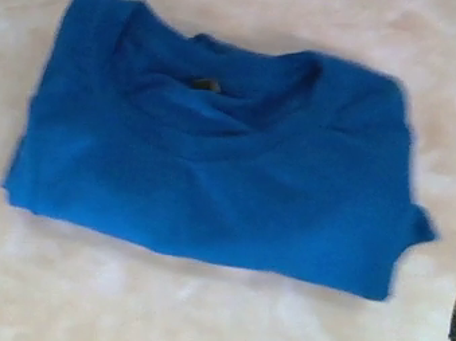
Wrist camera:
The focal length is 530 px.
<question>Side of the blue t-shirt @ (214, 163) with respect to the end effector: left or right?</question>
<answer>right</answer>
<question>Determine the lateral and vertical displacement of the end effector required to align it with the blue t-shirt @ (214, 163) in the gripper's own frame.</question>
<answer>right: 1.5 centimeters, down: 9.9 centimeters</answer>
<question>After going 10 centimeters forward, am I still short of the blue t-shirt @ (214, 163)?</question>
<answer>yes</answer>
